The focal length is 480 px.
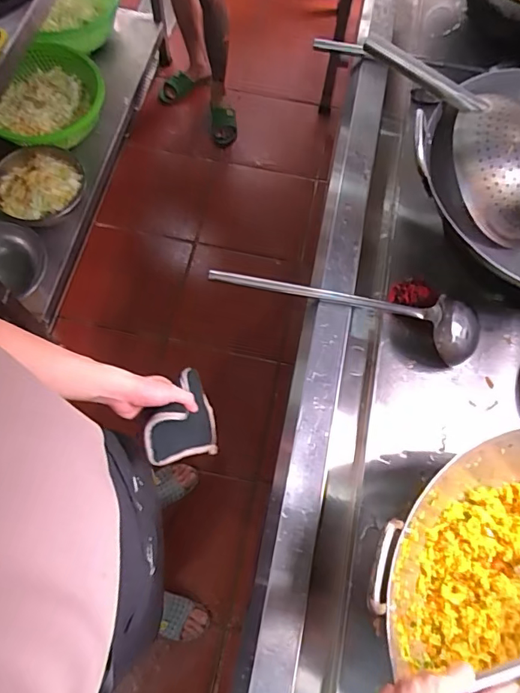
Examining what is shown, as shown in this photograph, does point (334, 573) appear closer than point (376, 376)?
No

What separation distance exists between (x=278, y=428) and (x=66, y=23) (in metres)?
1.648

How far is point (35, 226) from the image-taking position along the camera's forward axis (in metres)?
1.489

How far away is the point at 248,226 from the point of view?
2.092m

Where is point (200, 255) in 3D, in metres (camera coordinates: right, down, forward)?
(-0.225, -0.341, 1.782)

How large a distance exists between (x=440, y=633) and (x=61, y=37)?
1.942 m

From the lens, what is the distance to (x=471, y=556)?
2.200 feet

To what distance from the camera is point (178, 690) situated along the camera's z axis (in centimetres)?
140.5

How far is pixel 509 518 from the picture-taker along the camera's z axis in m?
0.683

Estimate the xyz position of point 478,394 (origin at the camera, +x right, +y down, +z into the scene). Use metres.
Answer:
(0.392, 0.086, 0.860)

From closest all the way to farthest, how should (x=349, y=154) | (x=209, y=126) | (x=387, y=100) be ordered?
(x=349, y=154), (x=387, y=100), (x=209, y=126)

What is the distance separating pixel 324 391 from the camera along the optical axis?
0.811 meters

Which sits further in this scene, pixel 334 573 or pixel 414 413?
pixel 334 573

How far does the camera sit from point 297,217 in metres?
2.028

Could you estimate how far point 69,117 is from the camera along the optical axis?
1623mm

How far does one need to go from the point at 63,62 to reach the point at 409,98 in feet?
3.939

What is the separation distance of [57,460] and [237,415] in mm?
1269

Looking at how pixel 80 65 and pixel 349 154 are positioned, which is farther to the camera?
pixel 80 65

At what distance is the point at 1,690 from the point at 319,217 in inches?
75.02

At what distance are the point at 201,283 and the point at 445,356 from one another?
44.03 inches

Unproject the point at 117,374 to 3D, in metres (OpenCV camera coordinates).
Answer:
(-0.202, 0.040, 0.679)

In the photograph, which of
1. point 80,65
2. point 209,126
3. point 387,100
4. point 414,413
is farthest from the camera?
point 209,126

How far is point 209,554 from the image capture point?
1.590 meters
